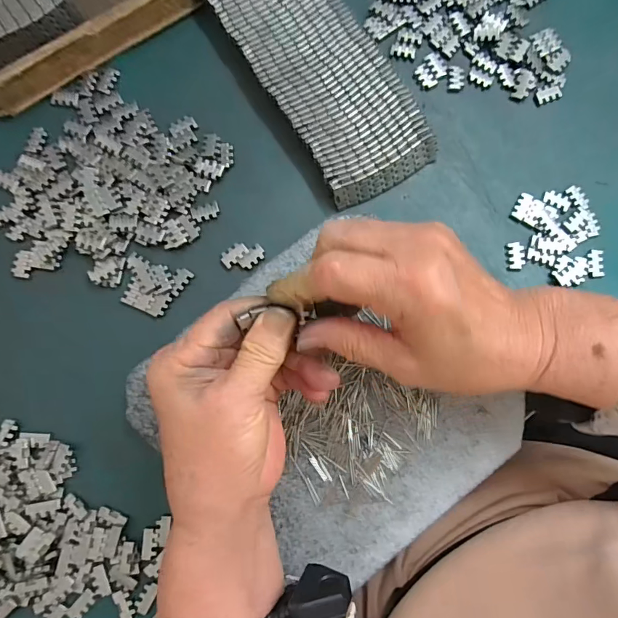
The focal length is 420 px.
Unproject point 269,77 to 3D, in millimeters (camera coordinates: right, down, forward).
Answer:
(-25, -165, 330)

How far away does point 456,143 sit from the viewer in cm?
32.4

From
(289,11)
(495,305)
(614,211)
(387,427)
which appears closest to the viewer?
(495,305)

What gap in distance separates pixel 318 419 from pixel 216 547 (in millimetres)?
103

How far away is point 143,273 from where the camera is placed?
1.048ft

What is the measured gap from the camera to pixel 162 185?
0.330 meters

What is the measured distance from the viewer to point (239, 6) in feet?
1.133

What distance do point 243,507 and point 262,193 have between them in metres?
0.221

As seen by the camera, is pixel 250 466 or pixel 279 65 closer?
pixel 250 466

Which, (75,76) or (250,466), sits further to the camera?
(75,76)

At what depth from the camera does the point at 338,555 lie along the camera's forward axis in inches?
10.23

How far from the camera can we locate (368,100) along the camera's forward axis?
31.9cm

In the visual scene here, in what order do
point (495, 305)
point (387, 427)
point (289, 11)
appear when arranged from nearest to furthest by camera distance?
point (495, 305) < point (387, 427) < point (289, 11)

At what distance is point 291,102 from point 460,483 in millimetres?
294

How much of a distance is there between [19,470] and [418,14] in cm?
44.4

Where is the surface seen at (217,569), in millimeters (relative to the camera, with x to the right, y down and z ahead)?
(-44, 129, 202)

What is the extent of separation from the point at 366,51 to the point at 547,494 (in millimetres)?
356

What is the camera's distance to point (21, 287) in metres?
0.331

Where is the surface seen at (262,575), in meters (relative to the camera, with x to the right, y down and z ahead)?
(-0.025, 0.150, 0.225)

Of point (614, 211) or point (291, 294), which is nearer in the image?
point (291, 294)

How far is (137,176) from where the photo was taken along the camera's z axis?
0.336 m

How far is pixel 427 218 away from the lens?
320 mm

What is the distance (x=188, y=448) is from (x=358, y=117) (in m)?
0.253
